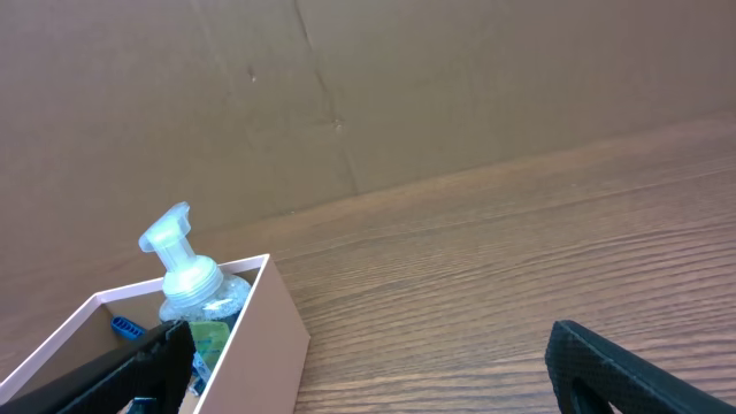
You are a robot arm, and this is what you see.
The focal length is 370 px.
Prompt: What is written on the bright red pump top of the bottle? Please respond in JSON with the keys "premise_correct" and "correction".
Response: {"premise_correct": false, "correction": "The pump top is pale aqua rather than bright red, and no writing is visible on it."}

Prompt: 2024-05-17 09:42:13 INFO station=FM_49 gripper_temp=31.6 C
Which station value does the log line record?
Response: FM_49

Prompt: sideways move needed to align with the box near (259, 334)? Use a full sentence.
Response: For the fingers to line up with the box near (259, 334), the hand should shift 7.9 cm to the left.

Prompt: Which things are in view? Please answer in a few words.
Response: Open box, pump bottle, blue item, gripper fingers, wooden surface

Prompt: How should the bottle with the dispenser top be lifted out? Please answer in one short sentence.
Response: Grip it around the sides and lift it straight up, without pressing down on the pump.

